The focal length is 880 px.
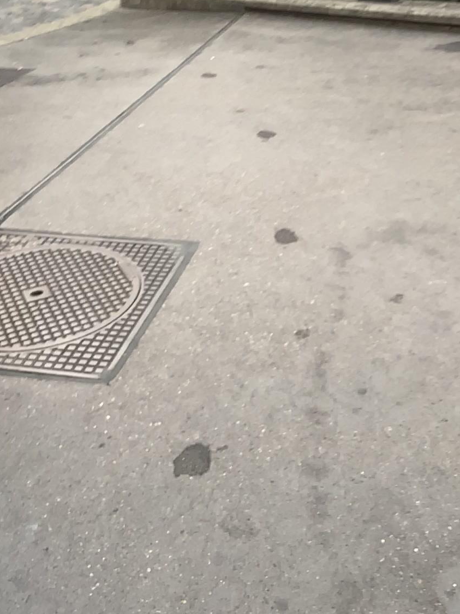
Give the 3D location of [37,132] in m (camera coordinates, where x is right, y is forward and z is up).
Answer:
(-0.93, 4.20, 0.84)

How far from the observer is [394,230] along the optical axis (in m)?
3.02

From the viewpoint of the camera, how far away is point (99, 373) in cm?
242

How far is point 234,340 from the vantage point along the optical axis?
2.50 m

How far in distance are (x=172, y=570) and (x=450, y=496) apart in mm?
609

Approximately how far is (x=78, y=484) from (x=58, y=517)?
104mm

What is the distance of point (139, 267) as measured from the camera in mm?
2929

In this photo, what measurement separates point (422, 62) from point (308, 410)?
3.12m

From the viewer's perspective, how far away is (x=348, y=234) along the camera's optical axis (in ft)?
9.90

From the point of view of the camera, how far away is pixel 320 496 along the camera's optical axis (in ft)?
6.40

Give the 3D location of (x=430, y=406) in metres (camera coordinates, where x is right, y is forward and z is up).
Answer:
(0.49, 2.18, -0.24)

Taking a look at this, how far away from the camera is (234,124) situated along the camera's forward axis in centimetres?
409

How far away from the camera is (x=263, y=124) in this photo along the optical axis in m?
4.05

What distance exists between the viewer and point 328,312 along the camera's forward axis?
2594 mm

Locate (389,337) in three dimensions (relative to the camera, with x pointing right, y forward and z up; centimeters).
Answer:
(45, 246, -8)

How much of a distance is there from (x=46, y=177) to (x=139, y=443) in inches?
73.1
